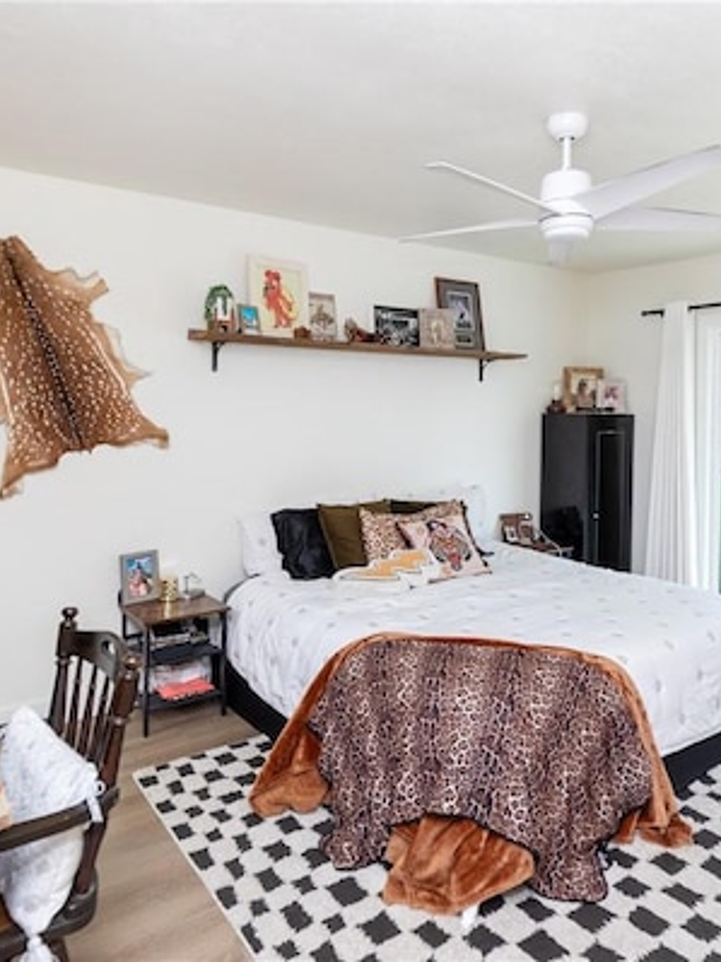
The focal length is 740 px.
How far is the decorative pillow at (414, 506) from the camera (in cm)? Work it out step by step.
Edge pixels: (389, 501), (447, 502)
Physical size ≈ 33.9 cm
Apparent size = √((447 - 389)² + (502 - 501)²) = 58 px
Depth = focal length × physical size / apparent size = 740 × 33.9 / 58 = 432.5 cm
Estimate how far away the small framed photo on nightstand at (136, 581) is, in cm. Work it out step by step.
Edge pixels: (139, 551), (139, 602)
Physical size ≈ 25.2 cm
Apparent size = 602 - 551 = 51 px
Depth = focal length × physical size / apparent size = 740 × 25.2 / 51 = 365.6 cm
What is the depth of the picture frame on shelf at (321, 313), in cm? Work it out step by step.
Edge pixels: (323, 293), (323, 340)
Physical size ≈ 26.8 cm
Apparent size = 340 - 293 = 47 px
Depth = focal length × physical size / apparent size = 740 × 26.8 / 47 = 422.0 cm
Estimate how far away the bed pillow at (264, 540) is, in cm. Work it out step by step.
Edge pixels: (256, 512), (263, 575)
Physical size ≈ 34.1 cm
Apparent size = √((263 - 256)² + (575 - 512)²) = 63 px
Depth = focal length × physical size / apparent size = 740 × 34.1 / 63 = 400.5 cm
